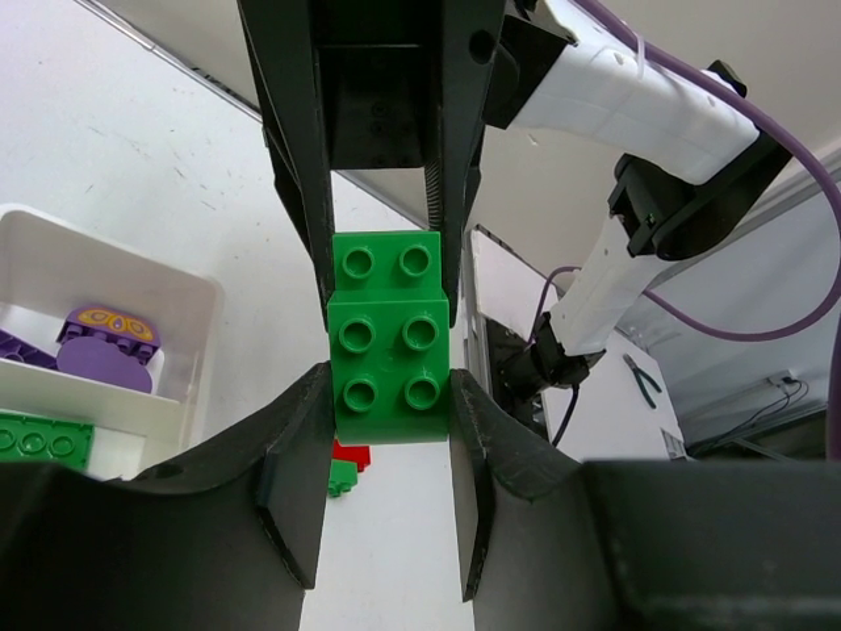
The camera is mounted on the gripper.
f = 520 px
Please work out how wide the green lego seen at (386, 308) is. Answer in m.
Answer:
0.032 m
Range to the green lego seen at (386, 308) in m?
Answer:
0.137 m
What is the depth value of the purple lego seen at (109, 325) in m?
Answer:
0.369 m
